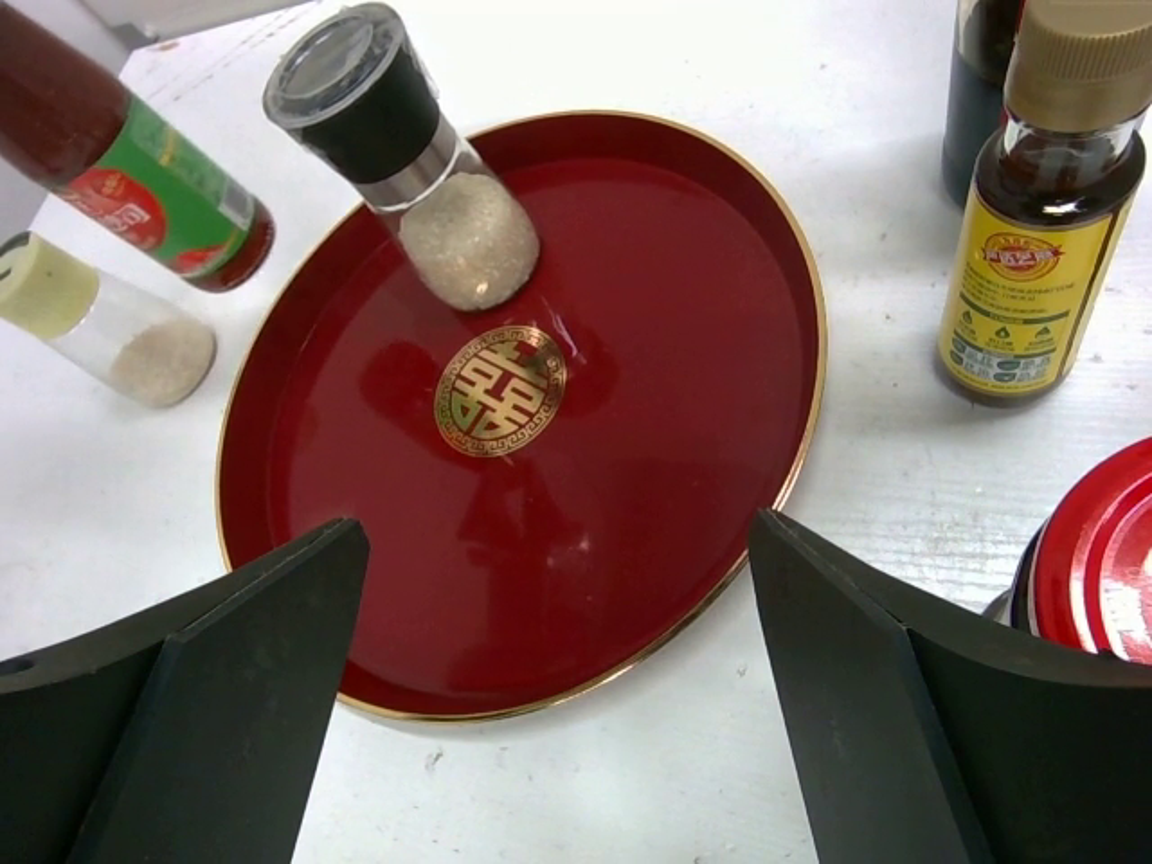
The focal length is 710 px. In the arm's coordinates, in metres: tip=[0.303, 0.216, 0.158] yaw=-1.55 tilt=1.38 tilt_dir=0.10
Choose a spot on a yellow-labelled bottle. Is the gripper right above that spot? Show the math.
Yellow-labelled bottle: pixel (1057, 175)
Where the gripper would land: (706, 649)
Offset right in the picture ≈ 0.120 m
Offset up in the picture ≈ 0.079 m
Picture right, in the arm's axes = (cos(yaw), sin(yaw)) = (cos(-1.55), sin(-1.55)) = (0.021, -1.000)
Picture up, in the arm's axes = (-sin(yaw), cos(yaw)) = (1.000, 0.021)
Move = offset right × picture right + offset up × picture up = 0.120 × (0.021, -1.000) + 0.079 × (1.000, 0.021) = (0.082, -0.118) m
Goal = tip + move = (0.303, 0.216) + (0.082, -0.118) = (0.385, 0.098) m
Distance to move = √(0.082² + (-0.118)²) = 0.144 m
Lined up (within 0.02 m)? 0.144 ≥ 0.02, so no
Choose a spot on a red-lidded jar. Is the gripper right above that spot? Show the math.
Red-lidded jar: pixel (1082, 594)
Where the gripper would land: (706, 649)
Offset right in the picture ≈ 0.091 m
Offset up in the picture ≈ -0.024 m (as if seen from straight overhead; perspective puts the point's pixel above the landing spot)
Picture right, in the arm's axes = (cos(yaw), sin(yaw)) = (cos(-1.55), sin(-1.55)) = (0.021, -1.000)
Picture up, in the arm's axes = (-sin(yaw), cos(yaw)) = (1.000, 0.021)
Move = offset right × picture right + offset up × picture up = 0.091 × (0.021, -1.000) + (-0.024) × (1.000, 0.021) = (-0.022, -0.092) m
Goal = tip + move = (0.303, 0.216) + (-0.022, -0.092) = (0.281, 0.124) m
Distance to move = √((-0.022)² + (-0.092)²) = 0.095 m
Lined up (within 0.02 m)? 0.095 ≥ 0.02, so no
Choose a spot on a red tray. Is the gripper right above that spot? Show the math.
Red tray: pixel (553, 459)
Where the gripper would land: (706, 649)
Offset right in the picture ≈ -0.058 m
Offset up in the picture ≈ 0.085 m
Picture right, in the arm's axes = (cos(yaw), sin(yaw)) = (cos(-1.55), sin(-1.55)) = (0.021, -1.000)
Picture up, in the arm's axes = (-sin(yaw), cos(yaw)) = (1.000, 0.021)
Move = offset right × picture right + offset up × picture up = -0.058 × (0.021, -1.000) + 0.085 × (1.000, 0.021) = (0.084, 0.060) m
Goal = tip + move = (0.303, 0.216) + (0.084, 0.060) = (0.387, 0.276) m
Distance to move = √(0.084² + 0.060²) = 0.103 m
Lined up (within 0.02 m)? 0.103 ≥ 0.02, so no
